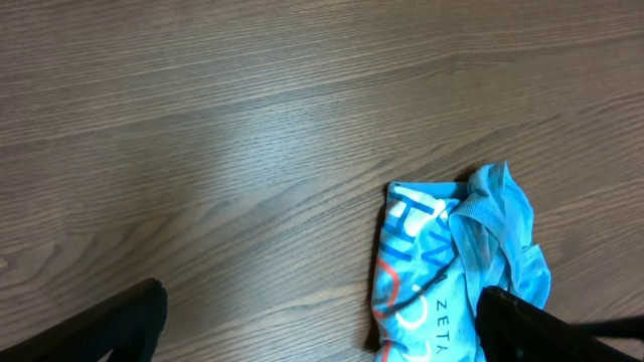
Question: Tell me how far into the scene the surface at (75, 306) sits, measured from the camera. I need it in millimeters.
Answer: Approximately 288 millimeters.

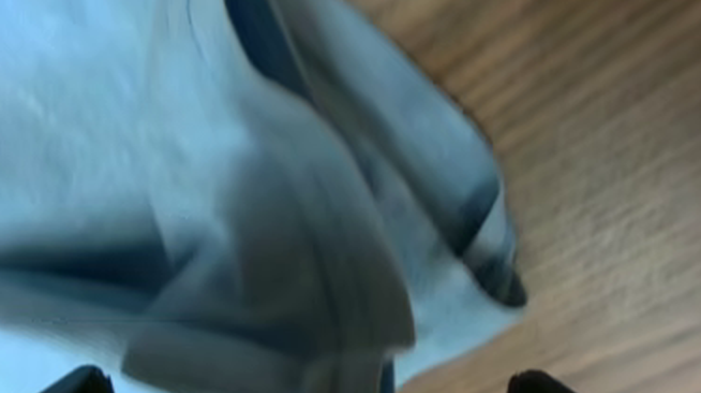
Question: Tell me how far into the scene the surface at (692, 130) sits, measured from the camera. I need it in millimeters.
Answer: Approximately 134 millimeters.

